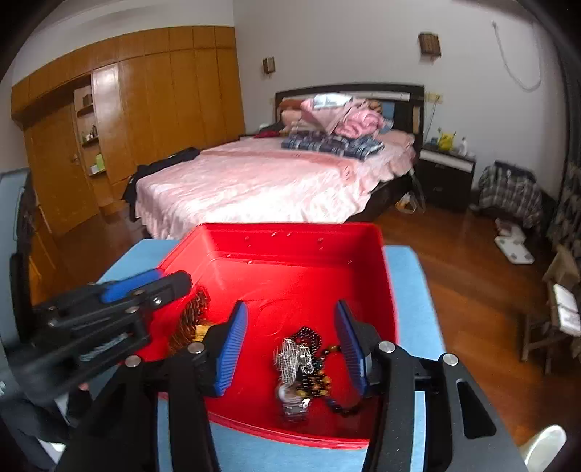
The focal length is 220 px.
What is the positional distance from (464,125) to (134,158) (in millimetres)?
3681

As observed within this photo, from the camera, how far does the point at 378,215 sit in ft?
4.679

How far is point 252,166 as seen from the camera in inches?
40.41

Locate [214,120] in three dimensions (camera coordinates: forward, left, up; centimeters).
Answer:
(286.3, 115.7, 194.1)

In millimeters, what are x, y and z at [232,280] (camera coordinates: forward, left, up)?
(298, 80, -46)

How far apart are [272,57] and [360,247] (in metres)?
3.253

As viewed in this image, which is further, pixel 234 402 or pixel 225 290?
pixel 225 290

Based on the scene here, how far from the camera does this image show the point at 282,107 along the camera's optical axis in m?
1.597

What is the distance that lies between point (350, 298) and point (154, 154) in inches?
124.84

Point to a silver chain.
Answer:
(294,359)

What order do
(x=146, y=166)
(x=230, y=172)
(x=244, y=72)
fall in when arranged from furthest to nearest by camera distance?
(x=244, y=72), (x=146, y=166), (x=230, y=172)

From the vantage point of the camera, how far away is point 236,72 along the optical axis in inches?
105.98

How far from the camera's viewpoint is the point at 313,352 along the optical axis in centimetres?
19.0

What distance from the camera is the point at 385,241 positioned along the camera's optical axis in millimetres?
1205

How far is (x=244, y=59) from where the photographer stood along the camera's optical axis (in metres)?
2.504

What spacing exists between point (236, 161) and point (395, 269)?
3.674ft

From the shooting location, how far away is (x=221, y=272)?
0.313m

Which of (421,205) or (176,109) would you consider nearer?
(421,205)
